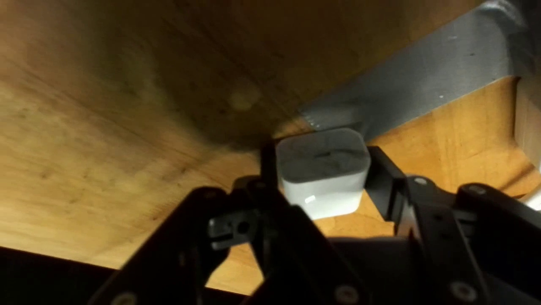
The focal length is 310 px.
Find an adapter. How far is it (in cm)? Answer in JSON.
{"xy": [324, 175], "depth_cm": 13.8}
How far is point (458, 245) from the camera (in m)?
0.080
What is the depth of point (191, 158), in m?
0.155
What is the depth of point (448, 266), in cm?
7.2
